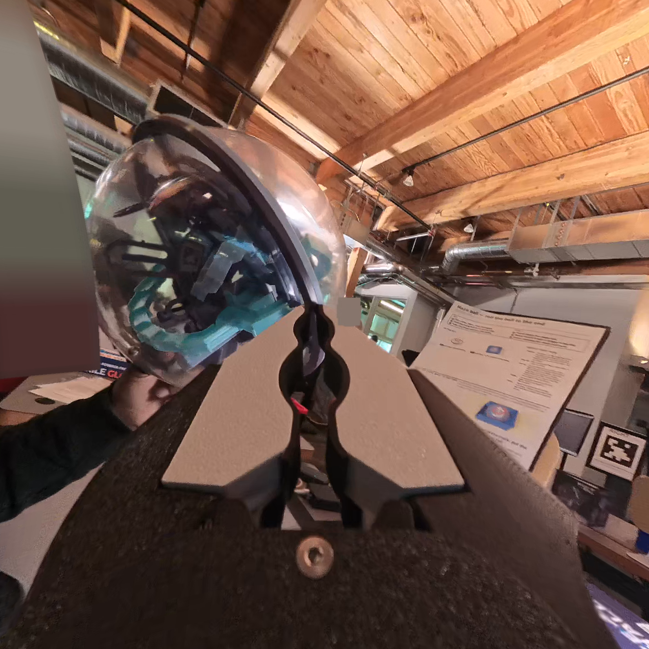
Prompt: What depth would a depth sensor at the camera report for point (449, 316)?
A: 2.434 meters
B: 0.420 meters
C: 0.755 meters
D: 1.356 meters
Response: C

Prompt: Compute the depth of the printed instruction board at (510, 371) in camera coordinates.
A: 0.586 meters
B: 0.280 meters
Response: A

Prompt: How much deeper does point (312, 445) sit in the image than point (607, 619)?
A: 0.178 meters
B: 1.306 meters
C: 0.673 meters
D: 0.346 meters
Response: C

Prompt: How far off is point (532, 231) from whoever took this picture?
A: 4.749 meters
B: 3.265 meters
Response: B

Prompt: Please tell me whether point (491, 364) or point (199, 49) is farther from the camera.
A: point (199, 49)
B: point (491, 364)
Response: A

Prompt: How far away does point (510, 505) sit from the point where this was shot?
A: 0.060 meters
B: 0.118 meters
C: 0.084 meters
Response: A

